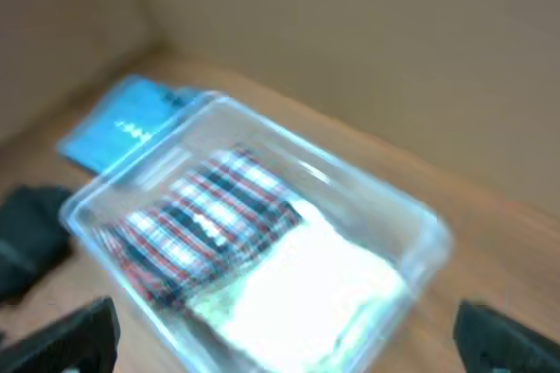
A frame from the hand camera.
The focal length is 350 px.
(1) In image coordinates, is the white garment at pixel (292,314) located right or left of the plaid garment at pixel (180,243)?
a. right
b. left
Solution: a
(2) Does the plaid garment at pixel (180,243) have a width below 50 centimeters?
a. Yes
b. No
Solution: a
